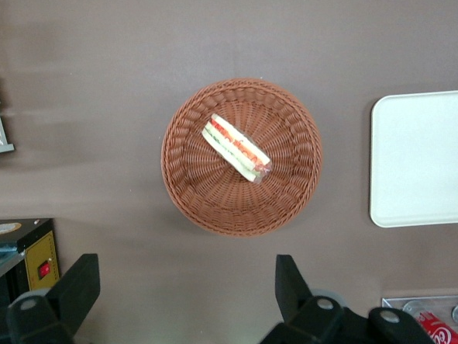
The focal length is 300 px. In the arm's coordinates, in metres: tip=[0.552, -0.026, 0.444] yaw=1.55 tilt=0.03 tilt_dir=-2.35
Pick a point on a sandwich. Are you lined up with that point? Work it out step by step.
Sandwich: at (235, 147)
Going straight down, the gripper lands at: (209, 157)
Error right in the image: about 0.045 m
Error up in the image: about 0.026 m
Image right, in the arm's axes = (cos(yaw), sin(yaw)) = (cos(1.55), sin(1.55)) = (0.021, 1.000)
Image up, in the arm's axes = (-sin(yaw), cos(yaw)) = (-1.000, 0.021)
Move = error right * image right + error up * image up = 0.045 * (0.021, 1.000) + 0.026 * (-1.000, 0.021) = (-0.025, 0.046) m
Target = tip + move = (0.552, -0.026) + (-0.025, 0.046) = (0.527, 0.020) m
Distance to move = sqrt((-0.025)^2 + 0.046^2) = 0.052 m
Lined up (within 0.02 m)? 0.052 >= 0.02, so no
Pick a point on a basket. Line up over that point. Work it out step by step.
Basket: at (187, 198)
Going straight down, the gripper lands at: (209, 157)
Error right in the image: about -0.044 m
Error up in the image: about -0.077 m
Image right, in the arm's axes = (cos(yaw), sin(yaw)) = (cos(1.55), sin(1.55)) = (0.021, 1.000)
Image up, in the arm's axes = (-sin(yaw), cos(yaw)) = (-1.000, 0.021)
Move = error right * image right + error up * image up = -0.044 * (0.021, 1.000) + (-0.077) * (-1.000, 0.021) = (0.076, -0.046) m
Target = tip + move = (0.552, -0.026) + (0.076, -0.046) = (0.628, -0.072) m
Distance to move = sqrt(0.076^2 + (-0.046)^2) = 0.089 m
Already lined up (within 0.02 m)? 0.089 >= 0.02, so no
